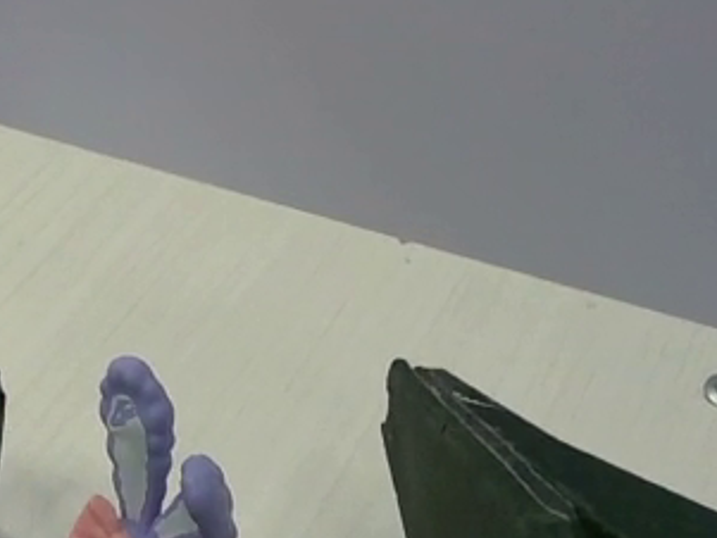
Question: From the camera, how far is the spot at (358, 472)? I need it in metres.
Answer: It's roughly 0.244 m from the lens.

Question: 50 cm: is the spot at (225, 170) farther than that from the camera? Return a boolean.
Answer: True

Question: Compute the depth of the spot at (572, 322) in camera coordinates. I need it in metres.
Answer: Roughly 0.273 m from the viewpoint.

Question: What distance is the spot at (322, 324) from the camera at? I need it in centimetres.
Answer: It's about 28.0 cm away.

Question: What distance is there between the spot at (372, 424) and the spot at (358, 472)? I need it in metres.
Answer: 0.015 m

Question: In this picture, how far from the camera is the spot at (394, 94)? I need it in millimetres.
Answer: I'd estimate 551 mm.

